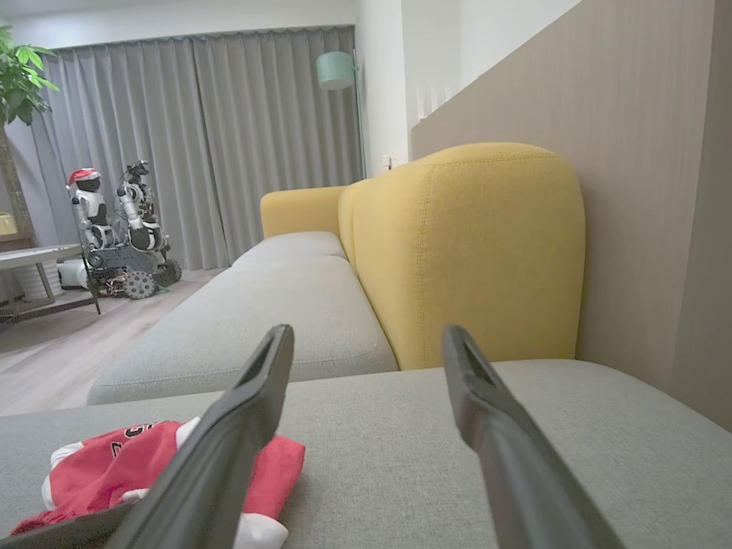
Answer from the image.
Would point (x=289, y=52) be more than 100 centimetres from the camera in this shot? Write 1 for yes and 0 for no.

1

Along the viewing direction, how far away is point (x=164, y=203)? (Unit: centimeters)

363 centimetres

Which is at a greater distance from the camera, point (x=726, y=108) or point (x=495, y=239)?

point (x=495, y=239)

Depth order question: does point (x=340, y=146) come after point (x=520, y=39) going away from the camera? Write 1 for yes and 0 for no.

1

